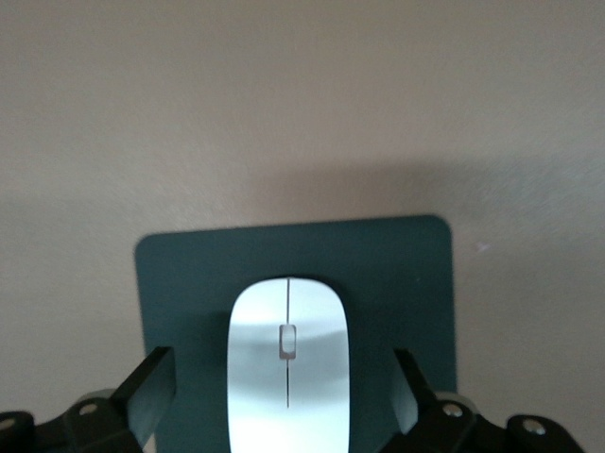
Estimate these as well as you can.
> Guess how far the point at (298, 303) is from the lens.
Maybe 6.9 inches.
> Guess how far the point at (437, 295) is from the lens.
Maybe 7.4 inches.
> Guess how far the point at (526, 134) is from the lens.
Maybe 7.2 inches.
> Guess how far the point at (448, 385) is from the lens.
Maybe 7.6 inches.
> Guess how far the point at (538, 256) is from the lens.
Maybe 7.4 inches.
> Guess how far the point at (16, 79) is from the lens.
Maybe 7.3 inches.
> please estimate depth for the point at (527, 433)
Its depth is about 3.7 inches.
